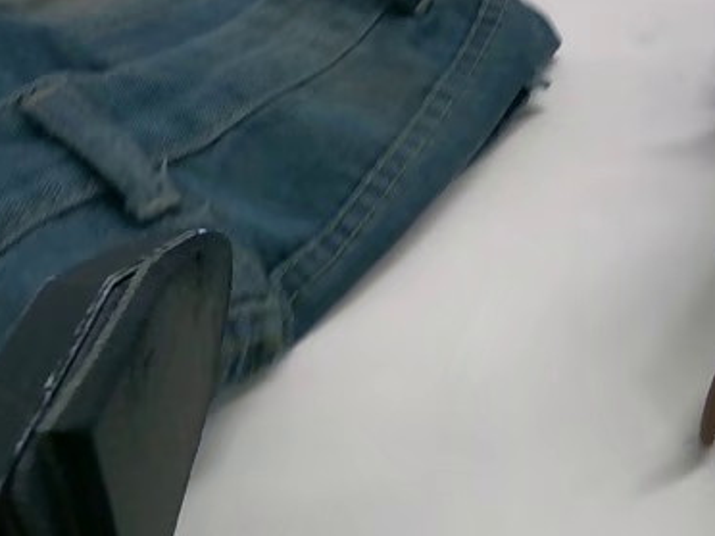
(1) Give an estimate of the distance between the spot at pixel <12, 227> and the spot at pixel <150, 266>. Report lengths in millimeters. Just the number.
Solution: 152
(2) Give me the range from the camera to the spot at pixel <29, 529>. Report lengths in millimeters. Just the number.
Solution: 59
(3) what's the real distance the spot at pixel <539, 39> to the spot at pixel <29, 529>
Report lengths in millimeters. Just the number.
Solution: 281
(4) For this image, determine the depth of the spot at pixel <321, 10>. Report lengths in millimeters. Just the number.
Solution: 302
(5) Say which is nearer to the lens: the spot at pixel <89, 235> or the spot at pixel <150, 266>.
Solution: spot at pixel <150, 266>
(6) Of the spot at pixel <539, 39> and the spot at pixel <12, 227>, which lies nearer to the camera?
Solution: spot at pixel <12, 227>
